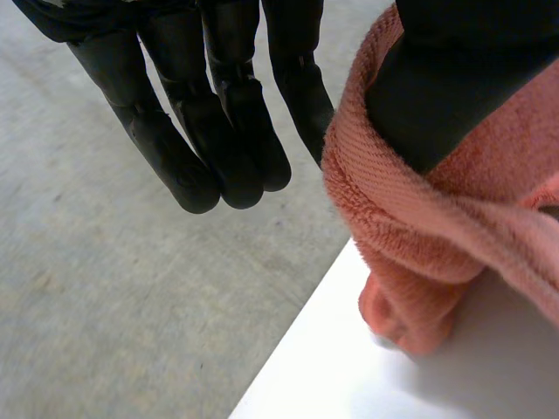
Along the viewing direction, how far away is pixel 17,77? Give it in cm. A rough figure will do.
61 centimetres
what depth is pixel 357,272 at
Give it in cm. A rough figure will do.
64 centimetres
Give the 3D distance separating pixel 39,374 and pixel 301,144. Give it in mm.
643 millimetres
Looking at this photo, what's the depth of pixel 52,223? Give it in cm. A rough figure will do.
59 centimetres
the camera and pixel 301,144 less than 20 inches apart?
no
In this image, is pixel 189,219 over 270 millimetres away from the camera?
yes
